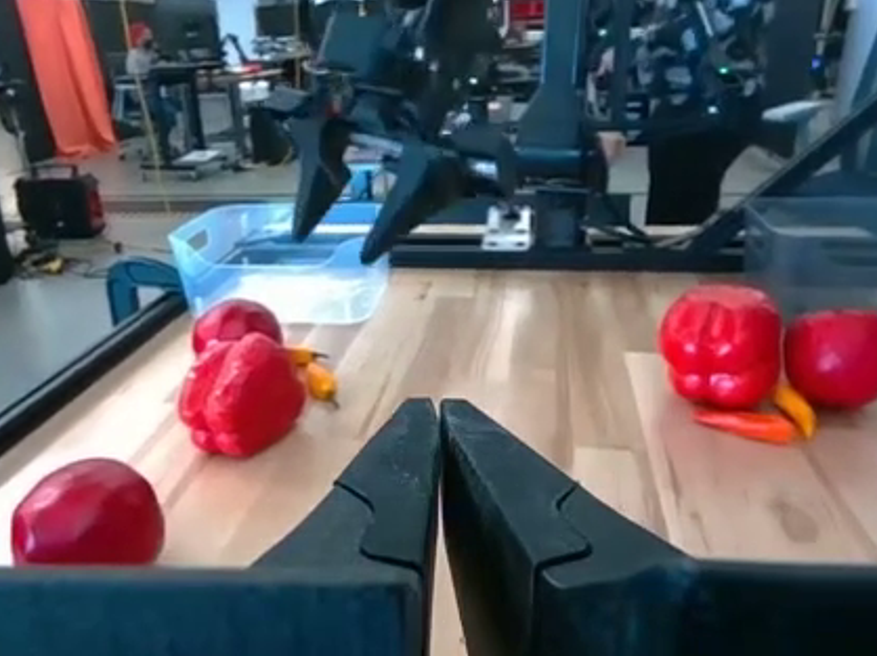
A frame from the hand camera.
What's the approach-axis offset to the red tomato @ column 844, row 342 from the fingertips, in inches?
11.8
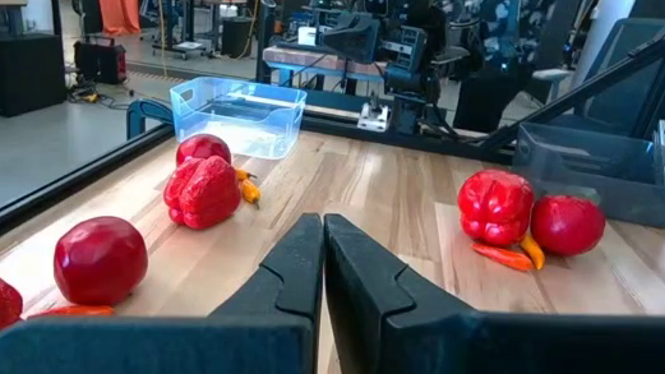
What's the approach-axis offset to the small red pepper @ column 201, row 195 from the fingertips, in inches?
11.0
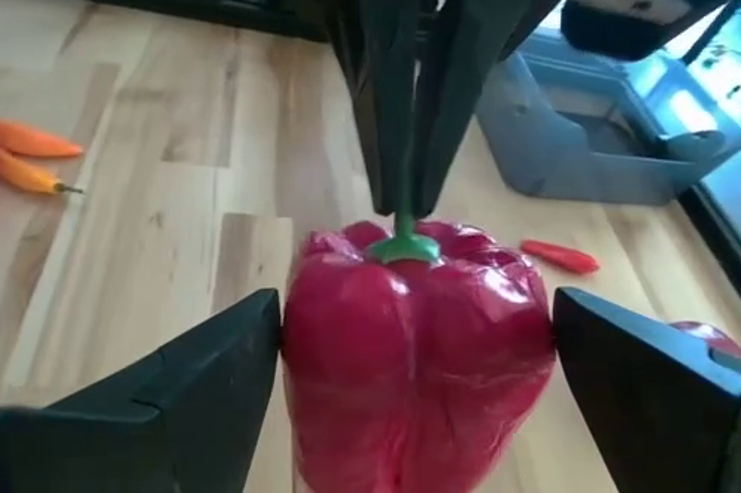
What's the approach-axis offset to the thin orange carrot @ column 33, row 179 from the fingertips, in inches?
6.7
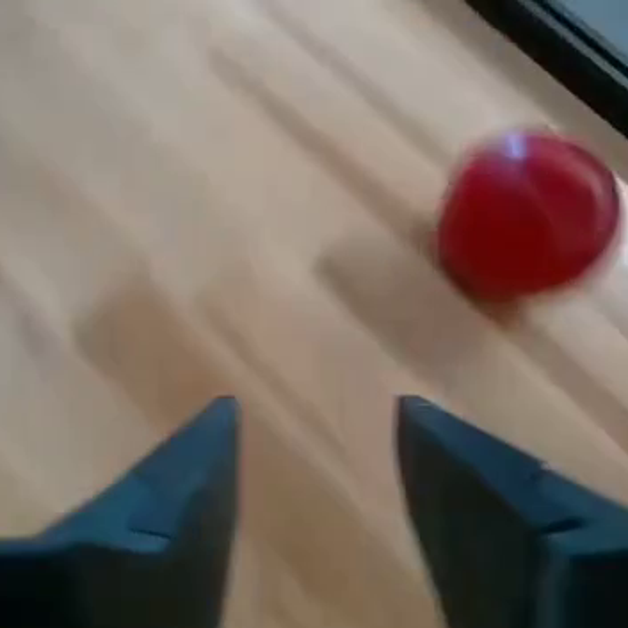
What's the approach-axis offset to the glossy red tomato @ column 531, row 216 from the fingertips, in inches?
4.5
